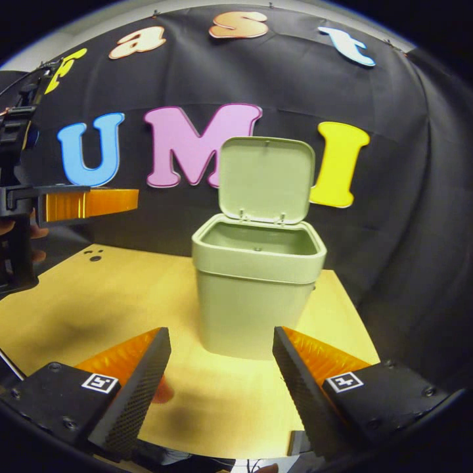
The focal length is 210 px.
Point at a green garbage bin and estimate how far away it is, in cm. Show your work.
Pixel: (271, 290)
Edge pixels: (192, 248), (325, 248)
Apparent span = 325 − 192 = 133 px
Real span ≈ 19.7 cm
Depth = focal length × real span / apparent span = 210 × 19.7 / 133 = 31.1 cm
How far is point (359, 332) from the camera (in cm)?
41.1
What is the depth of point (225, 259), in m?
0.290
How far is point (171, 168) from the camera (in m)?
0.609
